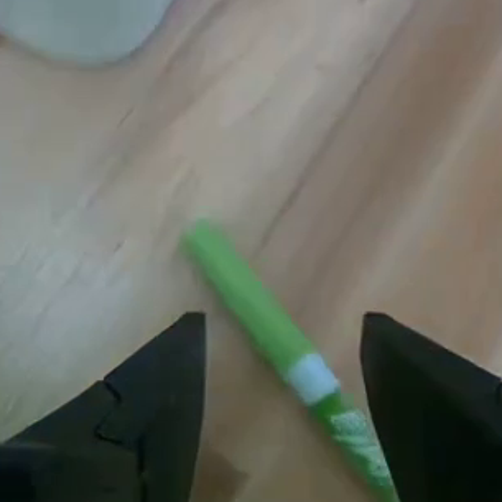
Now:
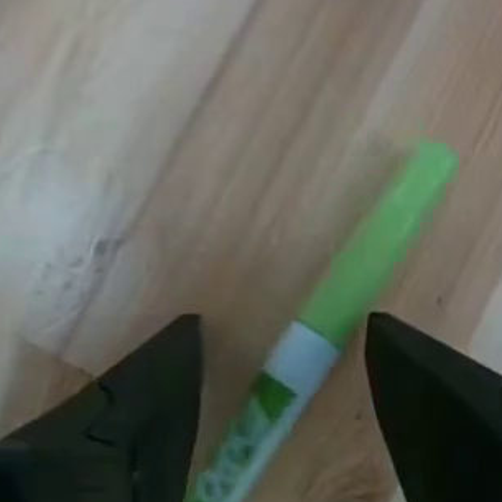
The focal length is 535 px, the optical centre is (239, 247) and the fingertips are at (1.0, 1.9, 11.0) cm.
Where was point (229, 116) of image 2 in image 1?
[290, 236]
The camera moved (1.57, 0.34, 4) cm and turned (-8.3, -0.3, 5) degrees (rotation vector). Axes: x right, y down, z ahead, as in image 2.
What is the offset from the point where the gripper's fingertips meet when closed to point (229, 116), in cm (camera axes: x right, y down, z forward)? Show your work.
Match in image 1: (290, 236)
Lens distortion: small
Without the rotation = (290, 236) rotated by (8.3, 0.3, -5) degrees = (289, 153)
Disparity in x = 289 - 229 = 60 px
Pixels from centre = 289 - 239 = 50 px
Depth = (focal length * move right - pixels from centre * move ahead) / disparity = (535 * 1.57 - 50 * 4) / 60 = (839.95 - 200) / 60 = 639.95 / 60 = 10.7 cm
Right of the camera = (x - centre x) * depth / focal length = (229 - 239) * 10.7 / 535 = -0.2 cm
Down from the camera = (y - centre y) * depth / focal length = (116 - 247) * 10.7 / 535 = -2.6 cm
From the fingertips = (right, down, depth) - fingertips = (-0.2, -2.6, 10.7) - (1.0, 1.9, 11.0) = (-1.2, -4.5, -0.3) cm
Would the fingertips close on that exact spot? no
